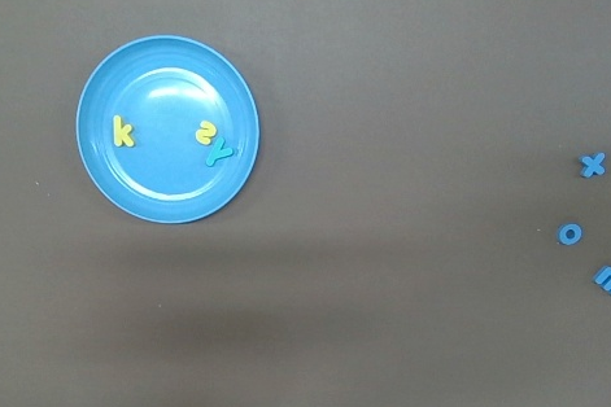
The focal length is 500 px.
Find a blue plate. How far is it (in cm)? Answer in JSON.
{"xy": [166, 116], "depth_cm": 55.4}
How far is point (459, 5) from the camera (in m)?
0.525
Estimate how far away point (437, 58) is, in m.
0.538
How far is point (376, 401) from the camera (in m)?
0.640
